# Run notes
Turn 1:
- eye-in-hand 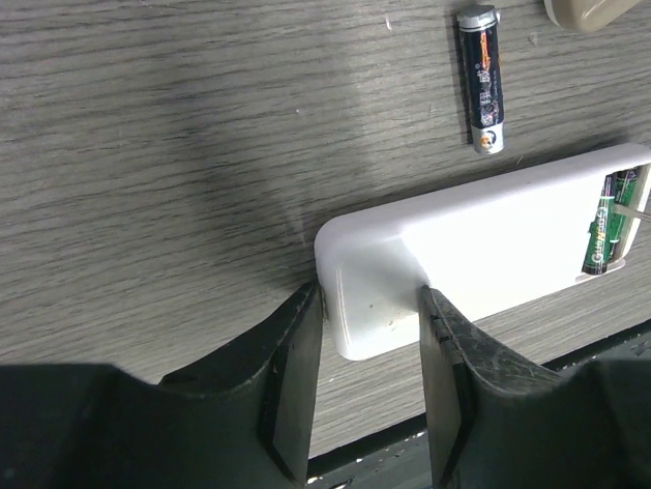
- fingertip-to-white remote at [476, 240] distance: 4cm
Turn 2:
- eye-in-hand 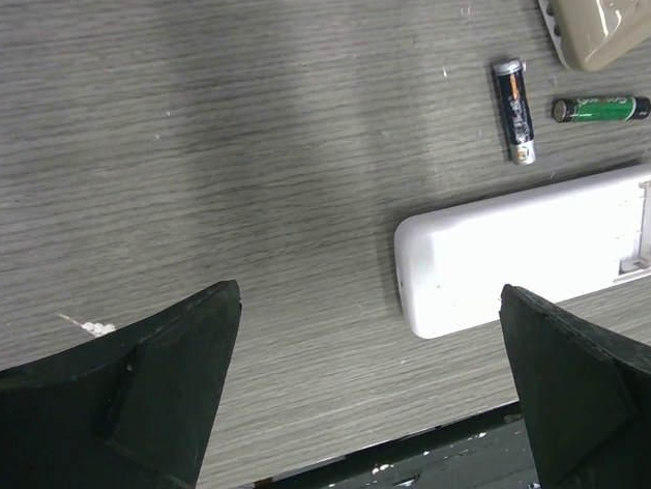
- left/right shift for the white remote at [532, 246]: right 7cm
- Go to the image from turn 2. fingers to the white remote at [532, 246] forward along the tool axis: 4cm
